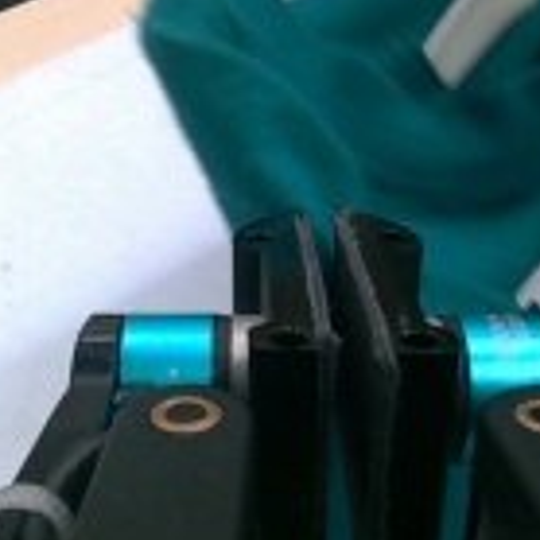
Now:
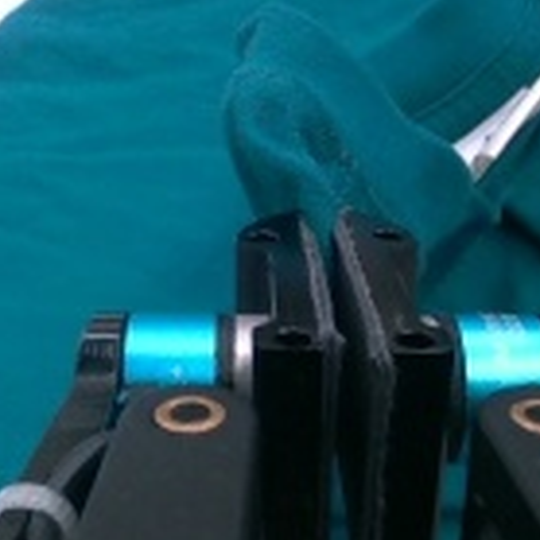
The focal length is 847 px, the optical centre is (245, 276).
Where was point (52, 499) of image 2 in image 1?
on the gripper
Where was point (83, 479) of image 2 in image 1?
on the gripper
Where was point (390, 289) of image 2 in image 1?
on the gripper
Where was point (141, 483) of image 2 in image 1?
on the gripper
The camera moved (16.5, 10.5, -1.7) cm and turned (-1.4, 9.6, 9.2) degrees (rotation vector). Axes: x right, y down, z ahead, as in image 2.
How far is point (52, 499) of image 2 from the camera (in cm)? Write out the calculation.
Match in image 1: it moves with the camera, so can't triangulate
Depth by eye ~ 7.2 cm
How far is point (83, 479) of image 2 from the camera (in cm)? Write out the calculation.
Match in image 1: it moves with the camera, so can't triangulate
Depth by eye ~ 7.6 cm
